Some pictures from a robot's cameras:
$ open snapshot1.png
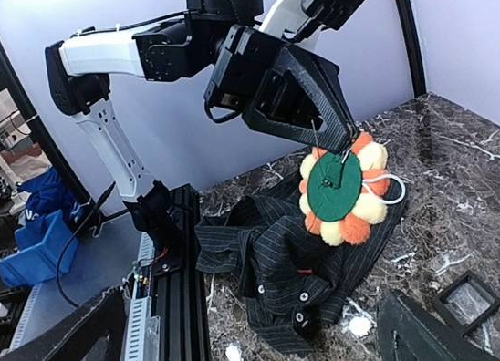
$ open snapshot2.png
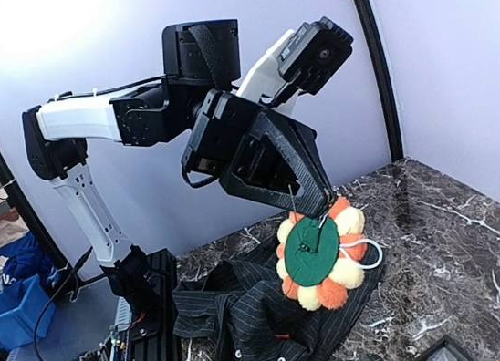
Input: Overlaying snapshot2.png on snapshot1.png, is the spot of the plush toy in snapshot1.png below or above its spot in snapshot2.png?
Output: Above
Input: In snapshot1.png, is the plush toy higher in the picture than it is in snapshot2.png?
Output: Yes
